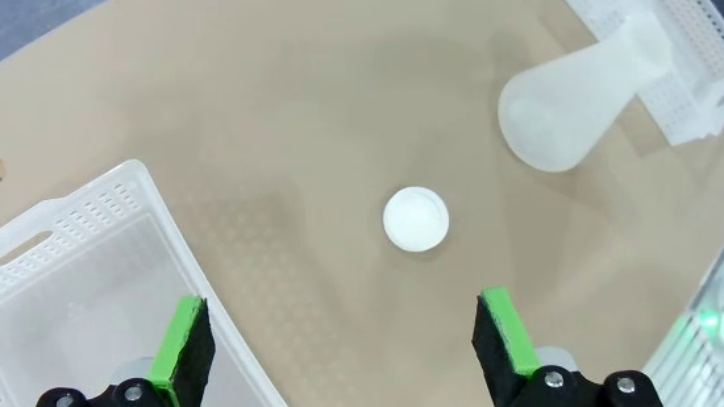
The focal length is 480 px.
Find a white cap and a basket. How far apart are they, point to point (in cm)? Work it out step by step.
White cap: at (415, 211), depth ≈ 38.4 cm
Basket: at (25, 322), depth ≈ 29.8 cm
Gap across the image ≈ 31.5 cm
Depth gap = 38.4 − 29.8 = 8.6 cm
Straight-line distance = √(gap across the image² + depth gap²) = √(31.5² + 8.6²) = 32.7 cm
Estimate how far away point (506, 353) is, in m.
0.108
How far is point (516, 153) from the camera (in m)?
0.424
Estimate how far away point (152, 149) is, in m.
0.360
